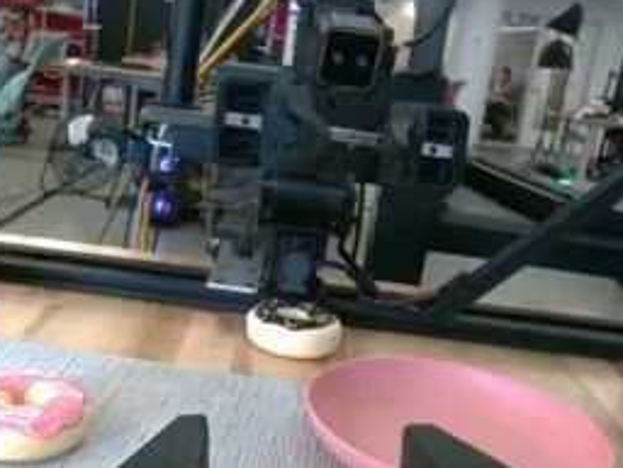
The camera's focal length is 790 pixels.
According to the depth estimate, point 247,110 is 60.5 centimetres from the camera.
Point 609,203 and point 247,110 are 36.9 centimetres apart.
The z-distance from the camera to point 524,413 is 56.4 centimetres.
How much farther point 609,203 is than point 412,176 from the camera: 16.5 centimetres.
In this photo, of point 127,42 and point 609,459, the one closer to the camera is point 609,459.
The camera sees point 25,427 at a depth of 45.2 centimetres.
